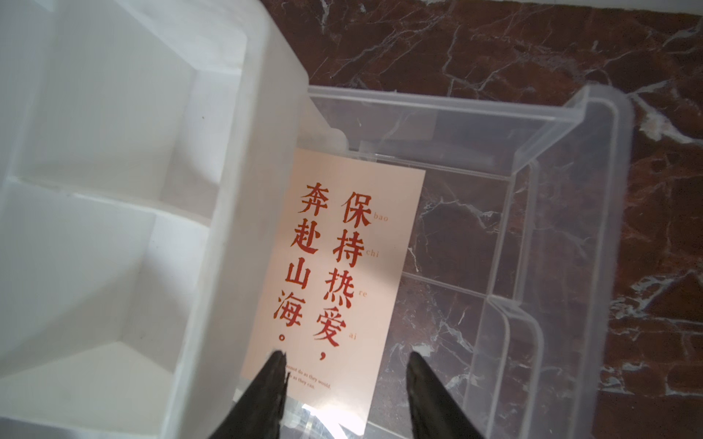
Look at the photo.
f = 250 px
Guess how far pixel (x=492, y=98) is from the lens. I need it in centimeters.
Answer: 26.7
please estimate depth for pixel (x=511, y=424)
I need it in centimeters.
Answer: 23.8
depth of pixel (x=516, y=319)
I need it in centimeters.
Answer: 24.4
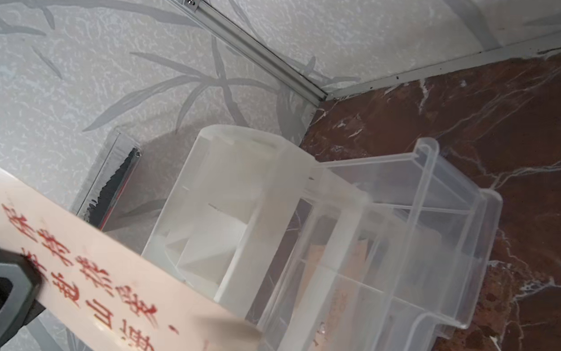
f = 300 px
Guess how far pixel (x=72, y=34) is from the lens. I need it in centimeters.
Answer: 58.2
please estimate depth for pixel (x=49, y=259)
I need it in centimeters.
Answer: 12.2
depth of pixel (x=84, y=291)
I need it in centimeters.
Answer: 12.2
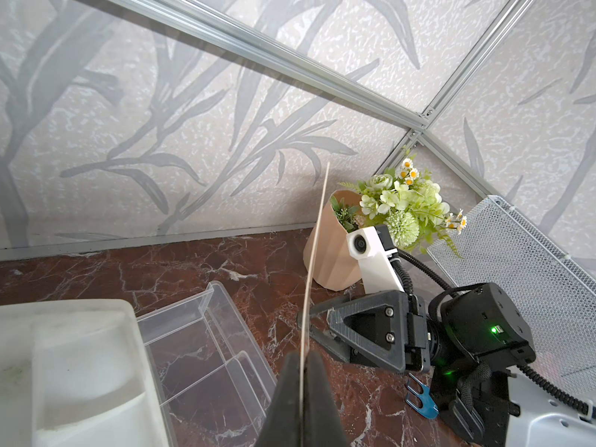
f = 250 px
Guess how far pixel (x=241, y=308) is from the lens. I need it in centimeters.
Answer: 51.1
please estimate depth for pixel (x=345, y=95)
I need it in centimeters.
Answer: 47.1
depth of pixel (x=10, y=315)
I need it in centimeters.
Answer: 15.5
